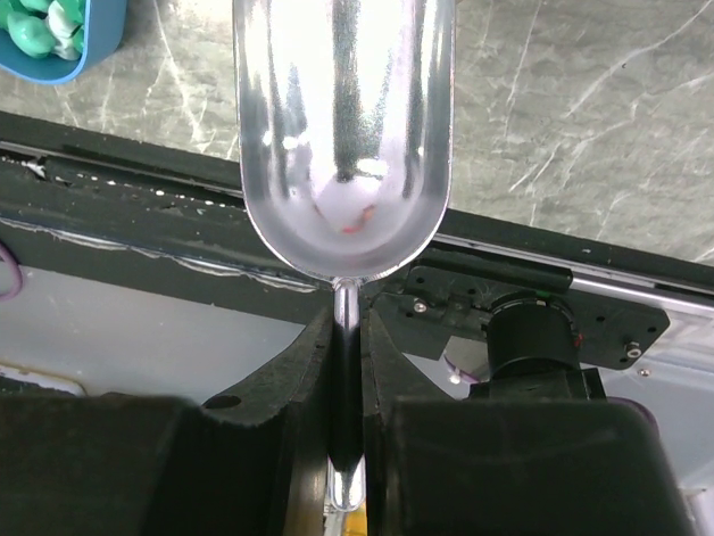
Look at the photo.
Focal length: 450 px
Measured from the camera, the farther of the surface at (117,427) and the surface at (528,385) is the surface at (528,385).
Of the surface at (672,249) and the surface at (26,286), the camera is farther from the surface at (26,286).
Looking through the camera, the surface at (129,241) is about 379 millimetres away.
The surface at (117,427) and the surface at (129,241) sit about 387 millimetres from each other.
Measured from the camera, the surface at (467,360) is 412 millimetres away.
